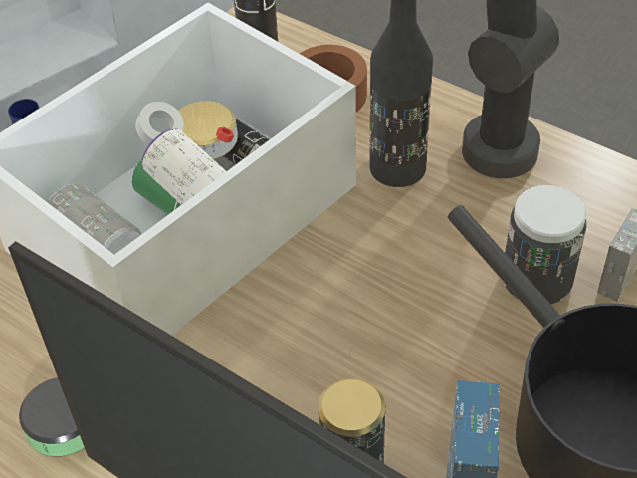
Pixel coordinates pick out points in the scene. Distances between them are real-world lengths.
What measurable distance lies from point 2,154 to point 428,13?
201.4 centimetres

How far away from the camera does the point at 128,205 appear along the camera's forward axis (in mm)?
1383

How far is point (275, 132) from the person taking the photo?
1.444 meters

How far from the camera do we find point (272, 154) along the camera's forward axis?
1.211 metres

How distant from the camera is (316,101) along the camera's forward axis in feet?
4.360

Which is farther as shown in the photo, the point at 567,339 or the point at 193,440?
the point at 567,339

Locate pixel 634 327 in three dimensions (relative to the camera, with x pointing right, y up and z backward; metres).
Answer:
(0.337, -0.094, -1.126)

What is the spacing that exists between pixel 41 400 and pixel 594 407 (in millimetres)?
604

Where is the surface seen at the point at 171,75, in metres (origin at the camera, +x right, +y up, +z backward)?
(-0.194, 0.216, -1.394)

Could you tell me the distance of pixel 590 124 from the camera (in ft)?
8.900

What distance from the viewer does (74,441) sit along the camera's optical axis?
3.683 ft

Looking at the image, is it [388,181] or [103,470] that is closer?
[103,470]

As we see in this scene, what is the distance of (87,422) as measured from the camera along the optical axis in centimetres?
97.2

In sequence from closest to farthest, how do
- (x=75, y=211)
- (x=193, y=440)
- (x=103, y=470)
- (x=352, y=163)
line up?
(x=193, y=440), (x=103, y=470), (x=75, y=211), (x=352, y=163)

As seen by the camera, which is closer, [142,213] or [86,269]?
[86,269]

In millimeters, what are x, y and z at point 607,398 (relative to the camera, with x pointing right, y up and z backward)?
(318, -176, -1161)

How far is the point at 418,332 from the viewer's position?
123.5 cm

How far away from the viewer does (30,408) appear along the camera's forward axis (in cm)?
114.0

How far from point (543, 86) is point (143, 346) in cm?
223.0

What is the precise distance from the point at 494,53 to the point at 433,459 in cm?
48.6

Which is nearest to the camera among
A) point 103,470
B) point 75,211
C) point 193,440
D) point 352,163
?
point 193,440

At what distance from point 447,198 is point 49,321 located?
0.658 meters

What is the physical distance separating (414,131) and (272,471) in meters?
0.647
